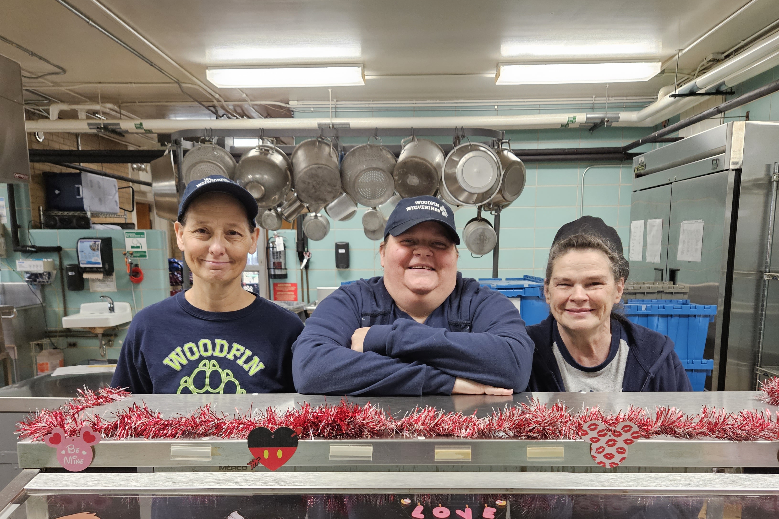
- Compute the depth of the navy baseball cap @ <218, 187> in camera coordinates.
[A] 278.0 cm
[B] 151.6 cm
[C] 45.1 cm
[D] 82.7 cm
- B
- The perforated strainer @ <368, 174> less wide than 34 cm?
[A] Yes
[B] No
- A
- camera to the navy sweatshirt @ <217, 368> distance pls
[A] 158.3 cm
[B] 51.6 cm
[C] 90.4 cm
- A
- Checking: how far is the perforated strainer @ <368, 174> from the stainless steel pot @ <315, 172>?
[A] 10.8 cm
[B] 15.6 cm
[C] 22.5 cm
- C
